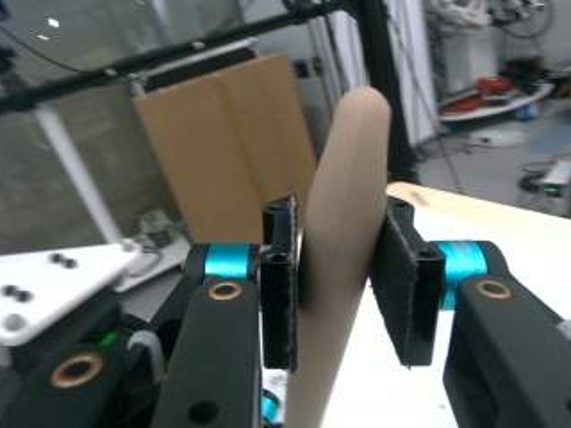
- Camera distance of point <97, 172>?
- 233.2 centimetres
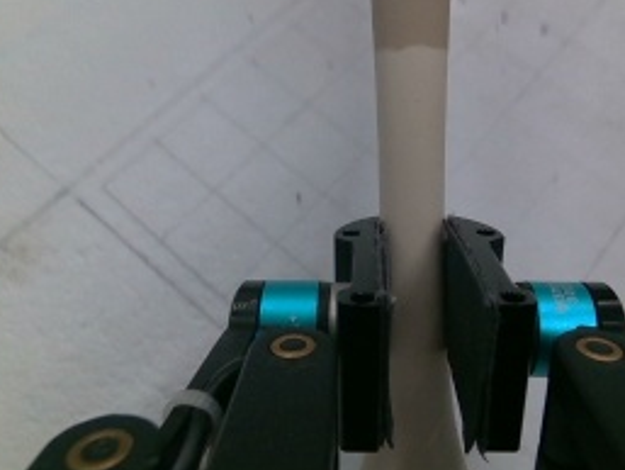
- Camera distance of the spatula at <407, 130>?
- 8.8 centimetres
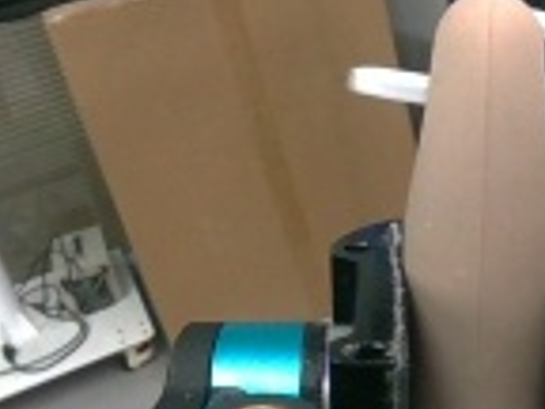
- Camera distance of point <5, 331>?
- 232.3 centimetres
